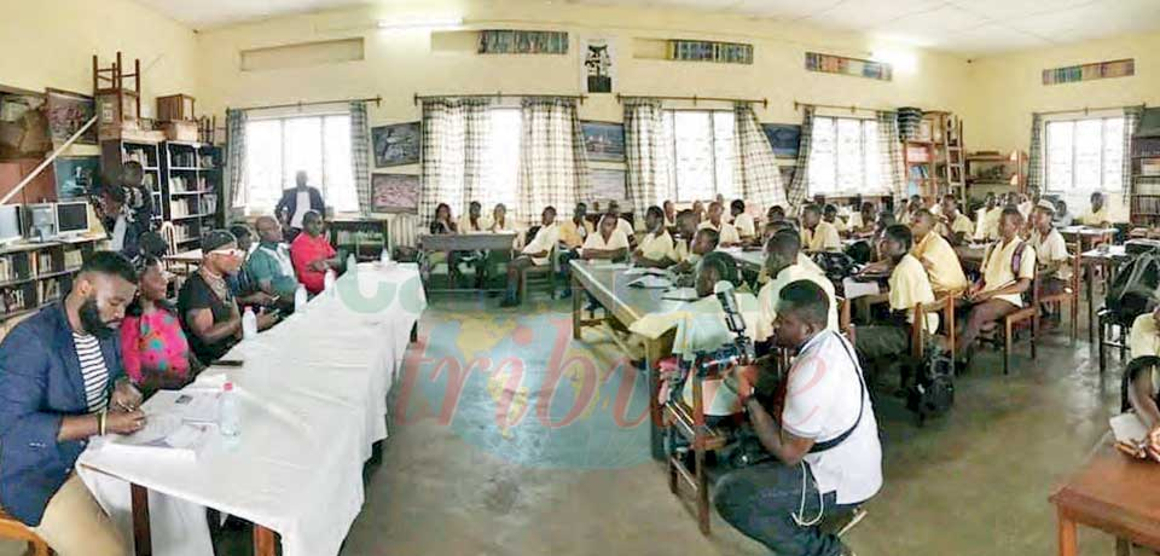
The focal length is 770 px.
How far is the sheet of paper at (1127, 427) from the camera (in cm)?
215.0
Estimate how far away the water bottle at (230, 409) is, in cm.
226.4
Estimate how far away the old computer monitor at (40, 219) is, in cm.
691.0
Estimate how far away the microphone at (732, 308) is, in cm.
328.5
